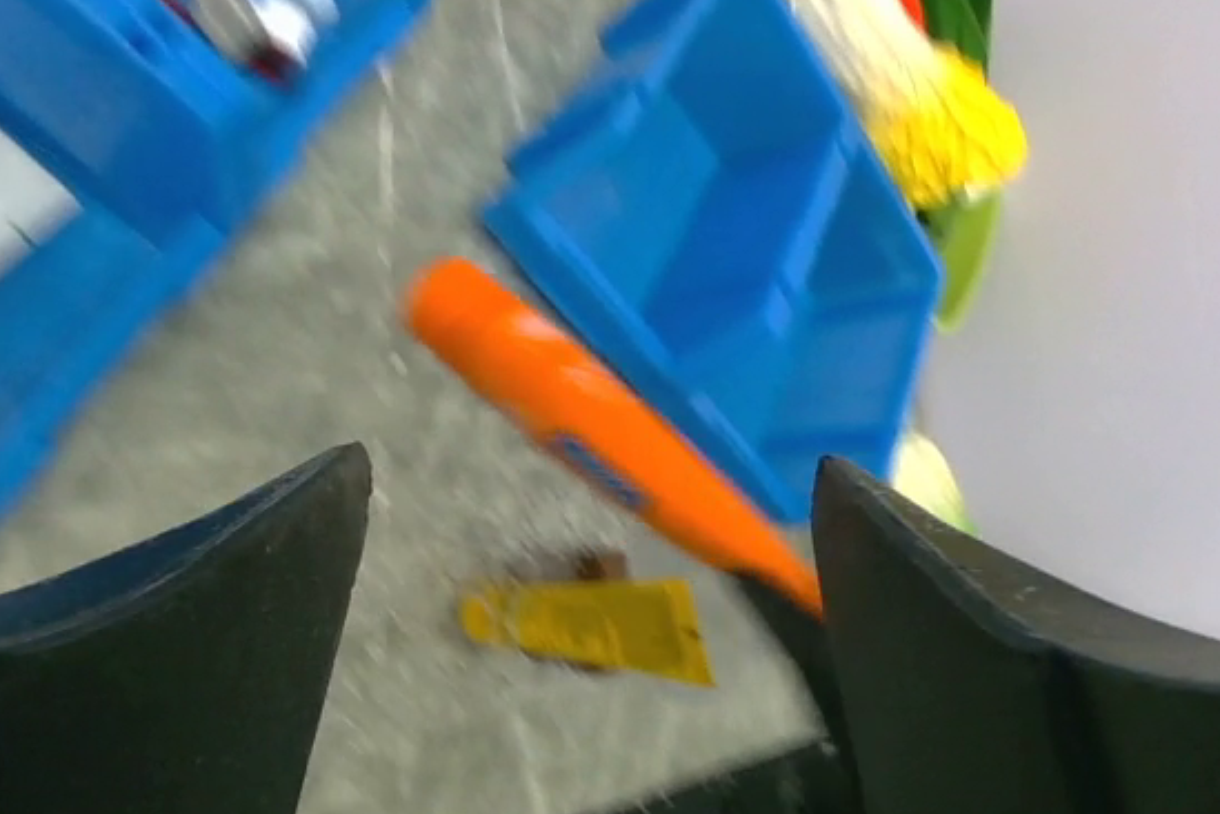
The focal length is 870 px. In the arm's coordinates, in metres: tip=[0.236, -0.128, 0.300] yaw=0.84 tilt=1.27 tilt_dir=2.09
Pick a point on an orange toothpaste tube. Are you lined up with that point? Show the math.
Orange toothpaste tube: at (496, 341)
Where the gripper would land if lowered vertically: (92, 530)
Offset right in the image ≈ 0.037 m
Offset up in the image ≈ 0.047 m
Image right, in the arm's axes = (cos(yaw), sin(yaw)) = (cos(0.84), sin(0.84)) = (0.667, 0.745)
Image up, in the arm's axes = (-sin(yaw), cos(yaw)) = (-0.745, 0.667)
Move = offset right × image right + offset up × image up = 0.037 × (0.667, 0.745) + 0.047 × (-0.745, 0.667) = (-0.010, 0.059) m
New position = tip + move = (0.236, -0.128) + (-0.010, 0.059) = (0.226, -0.069) m
Length of the move = √((-0.010)² + 0.059²) = 0.060 m
Lined up (within 0.02 m)? 0.060 ≥ 0.02, so no
